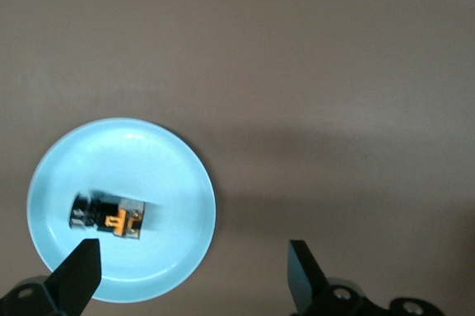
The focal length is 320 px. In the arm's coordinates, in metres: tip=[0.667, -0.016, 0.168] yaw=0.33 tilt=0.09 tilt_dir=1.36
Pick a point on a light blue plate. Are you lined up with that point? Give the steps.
Light blue plate: at (155, 174)
Where the gripper would land: (197, 195)
Error right in the image ≈ -0.043 m
Error up in the image ≈ 0.021 m
Image right, in the arm's axes = (cos(yaw), sin(yaw)) = (cos(0.33), sin(0.33)) = (0.946, 0.324)
Image up, in the arm's axes = (-sin(yaw), cos(yaw)) = (-0.324, 0.946)
Move = error right × image right + error up × image up = -0.043 × (0.946, 0.324) + 0.021 × (-0.324, 0.946) = (-0.047, 0.006) m
New position = tip + move = (0.667, -0.016) + (-0.047, 0.006) = (0.620, -0.010) m
Length of the move = √((-0.047)² + 0.006²) = 0.047 m
Lined up (within 0.02 m)? 0.047 ≥ 0.02, so no
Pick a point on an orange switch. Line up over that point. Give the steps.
Orange switch: at (109, 220)
Where the gripper would land: (197, 195)
Error right in the image ≈ -0.082 m
Error up in the image ≈ -0.016 m
Image right, in the arm's axes = (cos(yaw), sin(yaw)) = (cos(0.33), sin(0.33)) = (0.946, 0.324)
Image up, in the arm's axes = (-sin(yaw), cos(yaw)) = (-0.324, 0.946)
Move = error right × image right + error up × image up = -0.082 × (0.946, 0.324) + (-0.016) × (-0.324, 0.946) = (-0.072, -0.042) m
New position = tip + move = (0.667, -0.016) + (-0.072, -0.042) = (0.595, -0.058) m
Length of the move = √((-0.072)² + (-0.042)²) = 0.083 m
Lined up before moving (within 0.02 m)? 0.083 ≥ 0.02, so no
